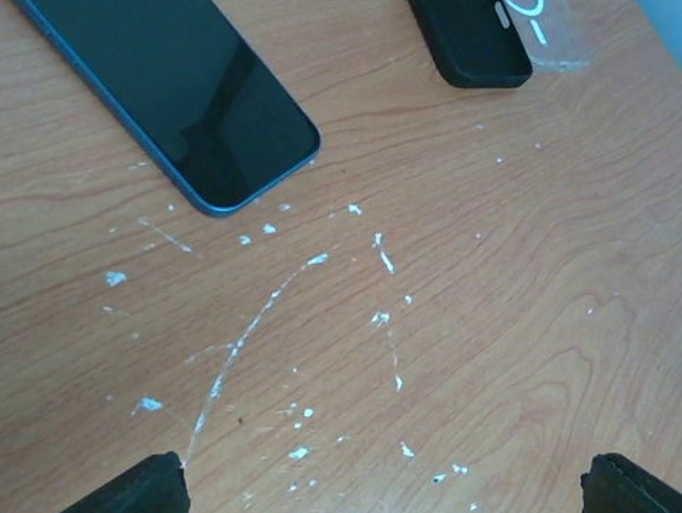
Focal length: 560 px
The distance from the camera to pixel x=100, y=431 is 180mm.
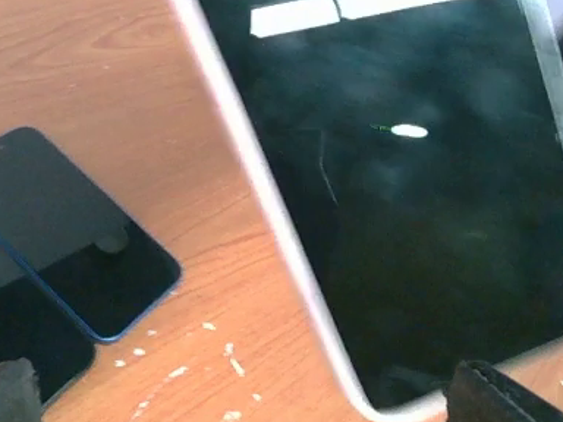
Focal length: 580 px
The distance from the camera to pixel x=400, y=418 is 150mm.
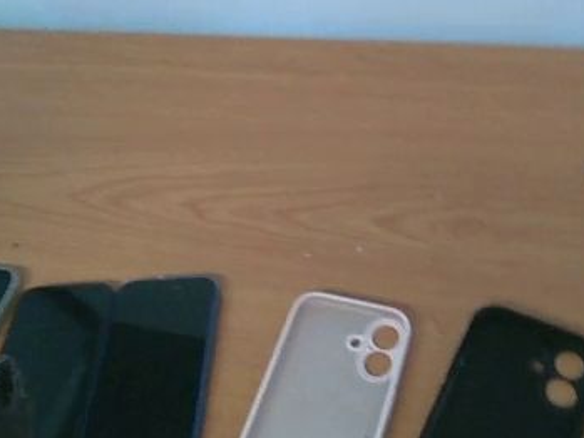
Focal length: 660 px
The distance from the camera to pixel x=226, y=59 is 590mm.
